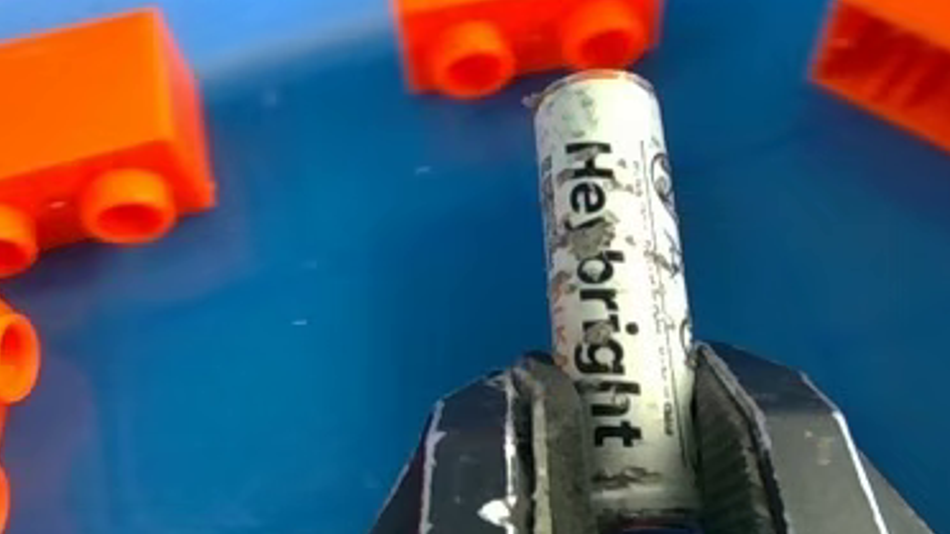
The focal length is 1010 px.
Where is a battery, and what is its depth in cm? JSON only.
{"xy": [614, 297], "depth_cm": 9.5}
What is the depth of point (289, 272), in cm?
11.5
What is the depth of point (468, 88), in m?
0.120
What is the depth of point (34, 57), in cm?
11.0
